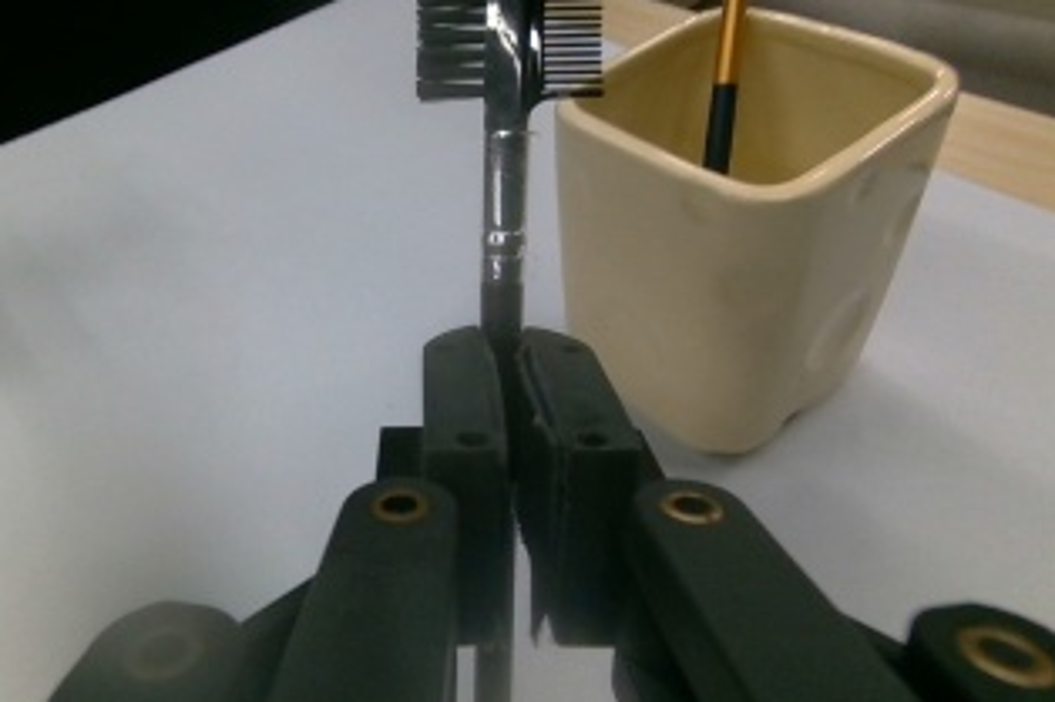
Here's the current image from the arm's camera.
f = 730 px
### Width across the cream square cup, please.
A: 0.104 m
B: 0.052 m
A

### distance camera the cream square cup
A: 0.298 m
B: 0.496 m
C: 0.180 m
C

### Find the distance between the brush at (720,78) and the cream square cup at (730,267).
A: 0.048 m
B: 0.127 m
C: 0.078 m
C

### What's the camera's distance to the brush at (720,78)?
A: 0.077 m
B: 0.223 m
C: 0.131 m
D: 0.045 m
B

